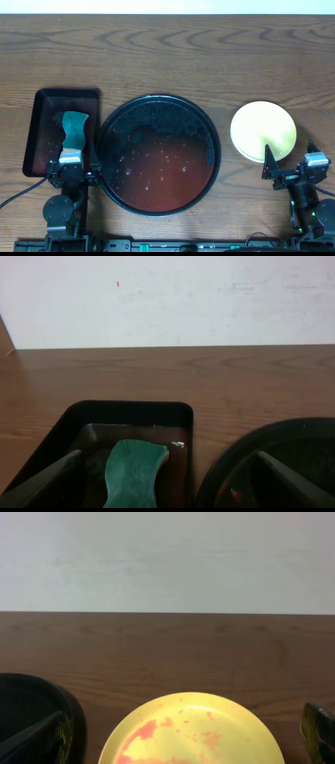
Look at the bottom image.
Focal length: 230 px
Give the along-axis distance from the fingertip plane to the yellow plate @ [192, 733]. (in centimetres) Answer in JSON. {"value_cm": 13.9}
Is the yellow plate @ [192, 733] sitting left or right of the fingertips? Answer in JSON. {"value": "right"}
